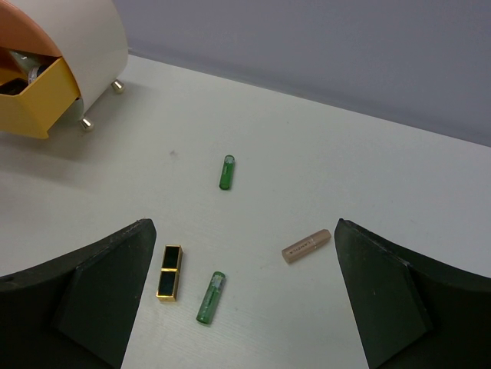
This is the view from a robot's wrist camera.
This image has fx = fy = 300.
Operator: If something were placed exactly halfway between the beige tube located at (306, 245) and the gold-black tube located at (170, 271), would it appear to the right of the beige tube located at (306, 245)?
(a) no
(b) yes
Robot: a
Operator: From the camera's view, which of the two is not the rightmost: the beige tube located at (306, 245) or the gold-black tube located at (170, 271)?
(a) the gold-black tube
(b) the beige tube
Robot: a
